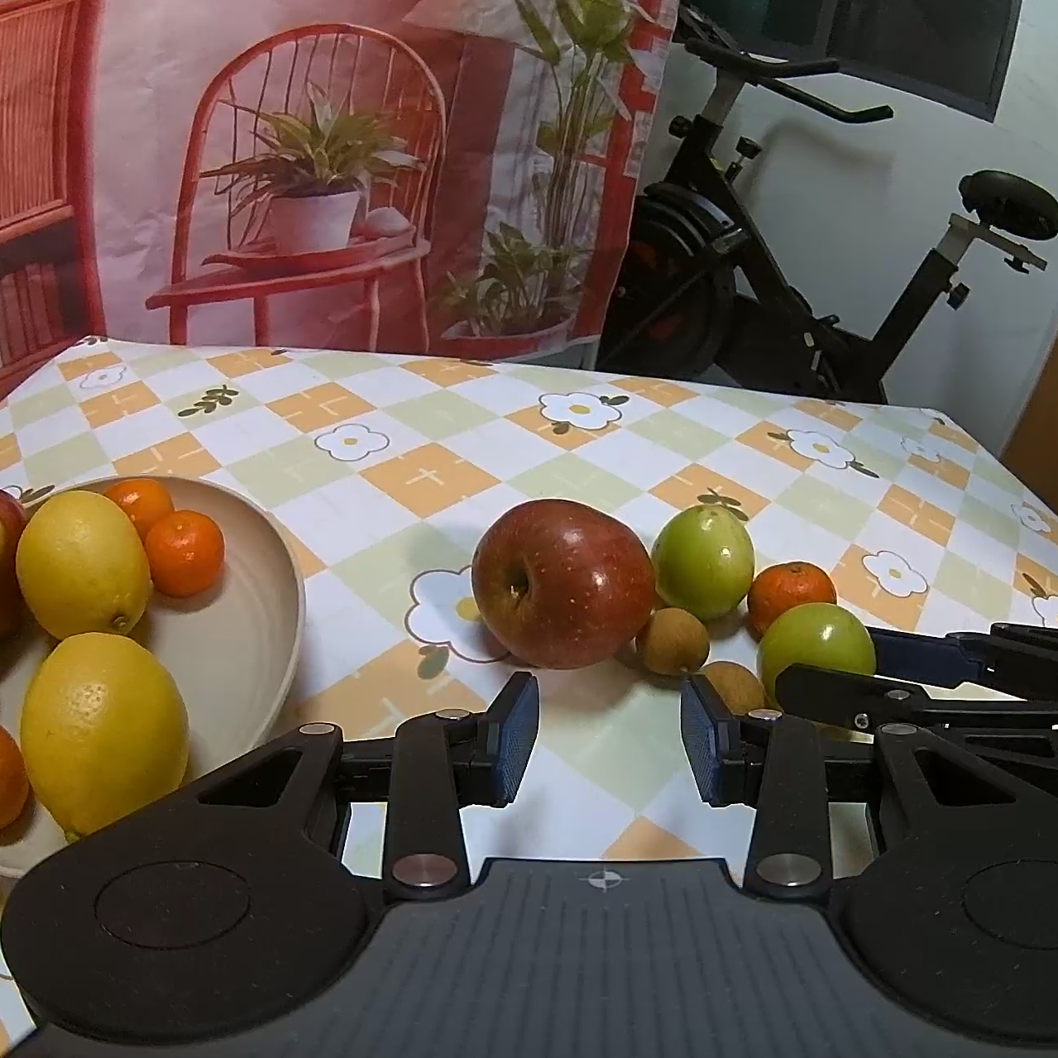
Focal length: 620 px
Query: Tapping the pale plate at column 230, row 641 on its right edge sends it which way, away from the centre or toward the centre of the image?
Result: away from the centre
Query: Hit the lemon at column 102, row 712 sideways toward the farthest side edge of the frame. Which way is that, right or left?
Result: right
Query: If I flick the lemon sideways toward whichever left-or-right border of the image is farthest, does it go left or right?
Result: right
